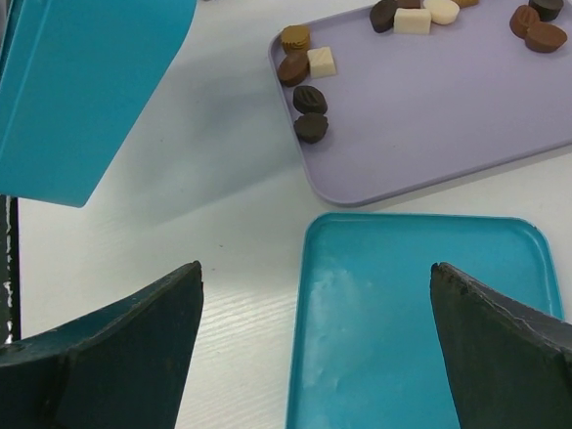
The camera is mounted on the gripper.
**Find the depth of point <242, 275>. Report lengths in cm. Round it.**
34

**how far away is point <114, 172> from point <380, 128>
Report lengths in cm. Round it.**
25

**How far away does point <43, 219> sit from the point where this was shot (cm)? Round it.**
40

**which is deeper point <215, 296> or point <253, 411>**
point <215, 296>

